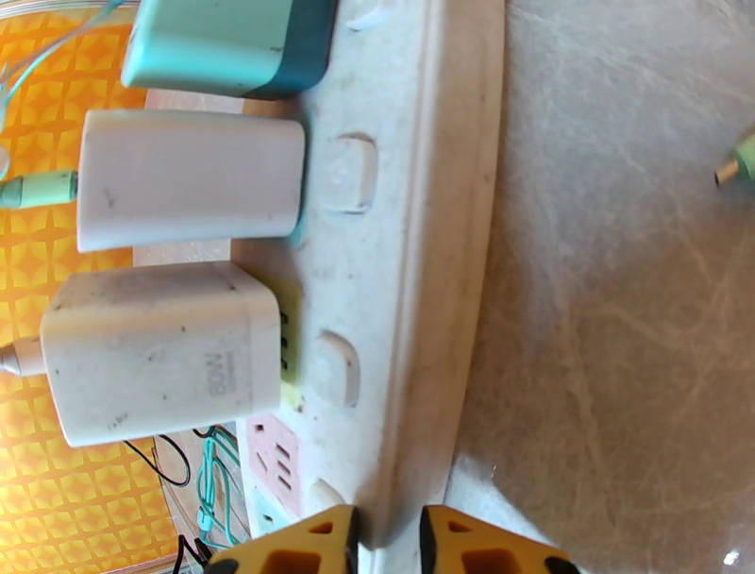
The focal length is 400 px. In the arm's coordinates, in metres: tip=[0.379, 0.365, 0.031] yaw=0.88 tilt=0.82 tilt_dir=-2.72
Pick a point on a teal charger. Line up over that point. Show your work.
Teal charger: at (226, 42)
Spot straight below the gripper: (399, 506)
Gap right in the picture: about -0.014 m
Gap up in the picture: about 0.105 m
Picture right, in the arm's axes = (cos(yaw), sin(yaw)) = (cos(0.88), sin(0.88)) = (0.637, 0.771)
Picture up, in the arm's axes = (-sin(yaw), cos(yaw)) = (-0.771, 0.637)
Move = gap right * picture right + gap up * picture up = -0.014 * (0.637, 0.771) + 0.105 * (-0.771, 0.637) = (-0.090, 0.056) m
Target = tip + move = (0.379, 0.365) + (-0.090, 0.056) = (0.289, 0.421) m
Length of the move = sqrt((-0.090)^2 + 0.056^2) = 0.106 m
Lined up before moving (within 0.02 m)? 0.106 >= 0.02, so no
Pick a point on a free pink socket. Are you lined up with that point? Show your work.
Free pink socket: at (273, 461)
Spot straight below the gripper: (399, 506)
Gap right in the picture: about -0.046 m
Gap up in the picture: about -0.003 m
Picture right, in the arm's axes = (cos(yaw), sin(yaw)) = (cos(0.88), sin(0.88)) = (0.637, 0.771)
Picture up, in the arm's axes = (-sin(yaw), cos(yaw)) = (-0.771, 0.637)
Move = gap right * picture right + gap up * picture up = -0.046 * (0.637, 0.771) + (-0.003) * (-0.771, 0.637) = (-0.027, -0.037) m
Target = tip + move = (0.379, 0.365) + (-0.027, -0.037) = (0.352, 0.328) m
Length of the move = sqrt((-0.027)^2 + (-0.037)^2) = 0.046 m
Lined up (within 0.02 m)? 0.046 >= 0.02, so no
